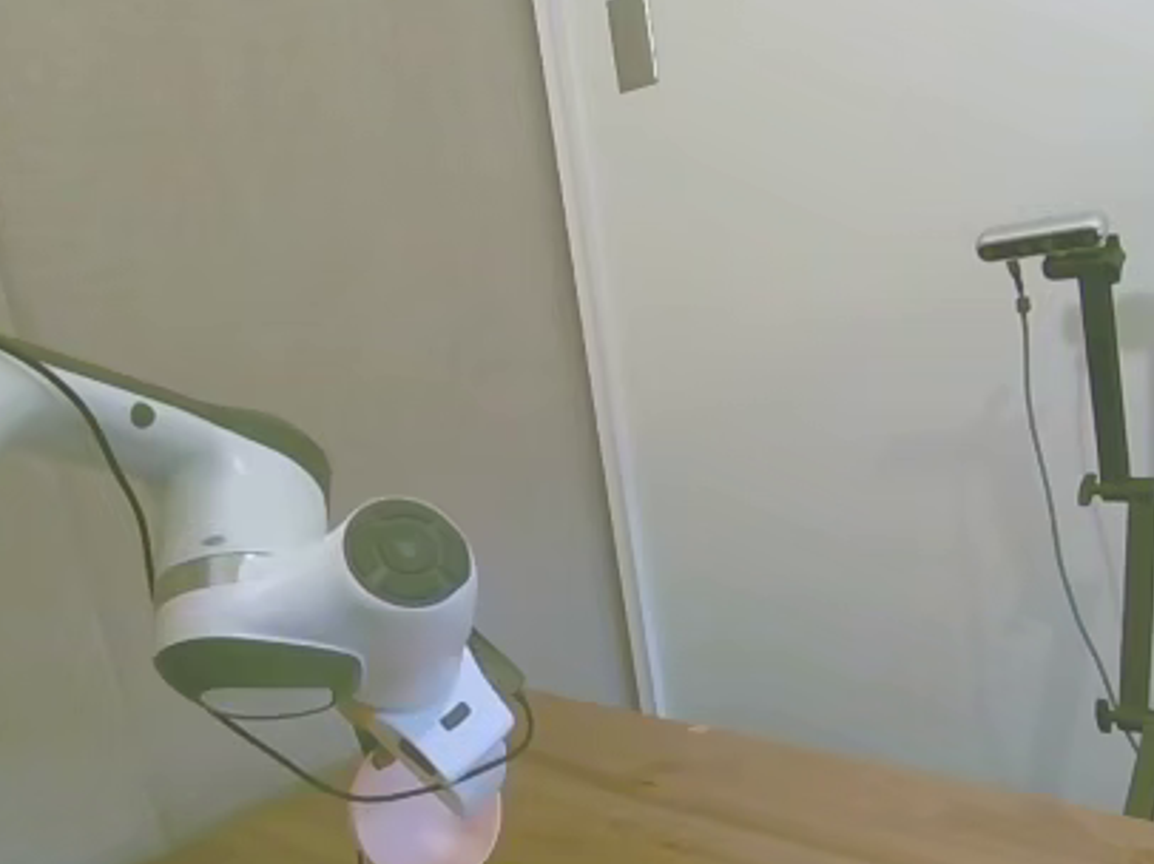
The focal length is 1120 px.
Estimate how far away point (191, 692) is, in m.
0.608
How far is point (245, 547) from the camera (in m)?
0.617
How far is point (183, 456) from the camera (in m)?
0.628
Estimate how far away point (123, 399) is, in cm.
58.7
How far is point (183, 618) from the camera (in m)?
0.598
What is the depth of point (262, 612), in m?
0.597
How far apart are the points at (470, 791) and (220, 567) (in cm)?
23.0
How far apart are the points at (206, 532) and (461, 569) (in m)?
0.142
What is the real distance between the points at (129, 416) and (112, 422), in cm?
0.9
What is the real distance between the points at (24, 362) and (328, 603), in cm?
18.4
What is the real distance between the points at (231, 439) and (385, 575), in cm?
13.4
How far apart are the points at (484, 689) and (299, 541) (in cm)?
16.5
